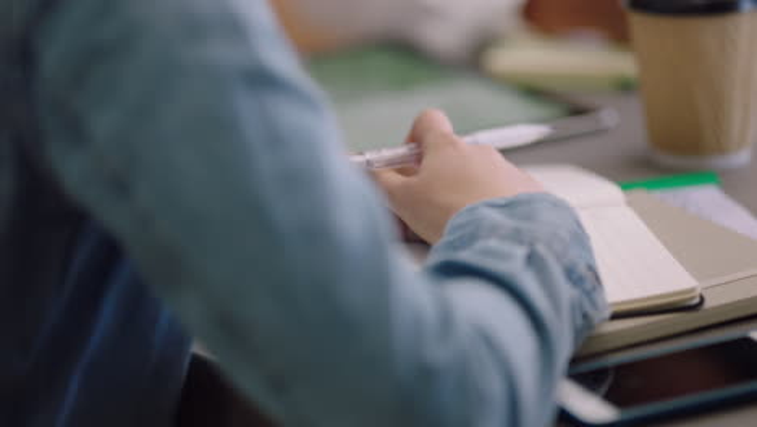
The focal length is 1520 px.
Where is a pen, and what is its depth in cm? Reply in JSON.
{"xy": [474, 138], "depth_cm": 99.4}
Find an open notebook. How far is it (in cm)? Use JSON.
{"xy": [621, 243], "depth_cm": 87.6}
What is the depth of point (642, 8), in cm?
107.6
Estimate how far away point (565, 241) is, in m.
0.77
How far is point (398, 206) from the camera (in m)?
0.90
